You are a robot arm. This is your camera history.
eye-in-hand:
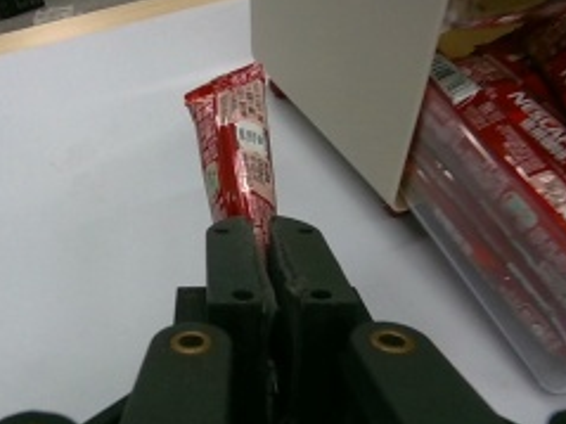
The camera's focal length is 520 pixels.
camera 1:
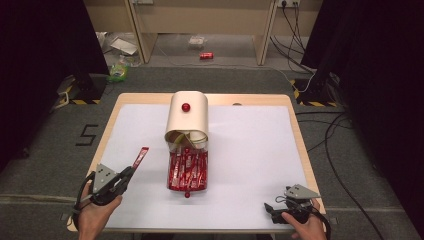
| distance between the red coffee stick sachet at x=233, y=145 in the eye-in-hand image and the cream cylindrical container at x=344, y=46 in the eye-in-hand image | 5 in |
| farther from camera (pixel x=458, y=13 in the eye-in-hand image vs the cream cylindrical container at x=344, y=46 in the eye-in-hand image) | the cream cylindrical container at x=344, y=46 in the eye-in-hand image |
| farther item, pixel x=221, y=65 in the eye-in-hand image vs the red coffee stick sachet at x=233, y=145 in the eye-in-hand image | pixel x=221, y=65 in the eye-in-hand image |
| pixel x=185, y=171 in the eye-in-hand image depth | 11 in |
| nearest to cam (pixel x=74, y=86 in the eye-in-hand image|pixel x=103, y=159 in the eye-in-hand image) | pixel x=103, y=159 in the eye-in-hand image |
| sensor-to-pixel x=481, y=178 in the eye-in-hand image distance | 8 in |
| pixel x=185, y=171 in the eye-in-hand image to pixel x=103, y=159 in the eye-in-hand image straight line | 2 in |
